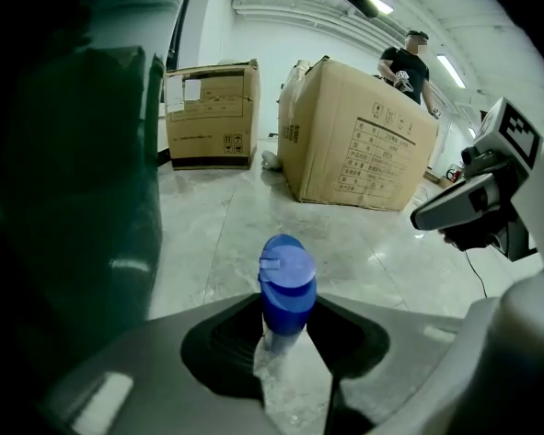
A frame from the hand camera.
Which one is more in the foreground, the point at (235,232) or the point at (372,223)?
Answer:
the point at (235,232)
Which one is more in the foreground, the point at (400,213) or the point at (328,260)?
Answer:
the point at (328,260)
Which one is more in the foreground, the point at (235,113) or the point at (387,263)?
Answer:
the point at (387,263)
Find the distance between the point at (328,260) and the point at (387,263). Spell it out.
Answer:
seven inches
